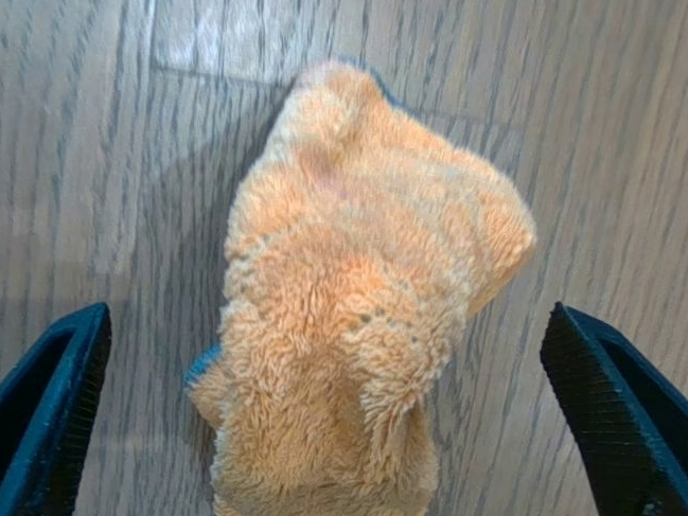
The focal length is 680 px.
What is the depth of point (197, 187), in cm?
22.7
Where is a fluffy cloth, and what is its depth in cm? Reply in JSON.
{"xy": [355, 320], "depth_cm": 16.7}
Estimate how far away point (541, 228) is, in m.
0.26
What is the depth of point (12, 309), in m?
0.22
